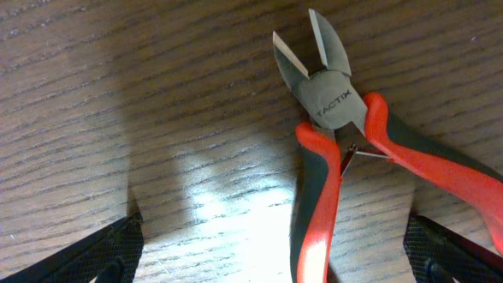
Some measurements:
Question: From where this photo was taken, how far away is the handle @ (316, 213)? A rough figure will do.
Answer: 84 millimetres

Question: From where this photo was taken, how far away is the pliers? A rough figure will do.
Answer: 76 millimetres

Question: Need the left-right offset of the handle @ (316, 213) wrt the fingertips. A rough figure will do.
Answer: right by 14 millimetres

Question: Q: in the tool frame, how should the end effector translate to align with the pliers? A rough figure will do.
Answer: right by 15 millimetres / up by 51 millimetres

Question: up or down in the picture so the gripper points at the handle @ (316, 213)
Answer: up

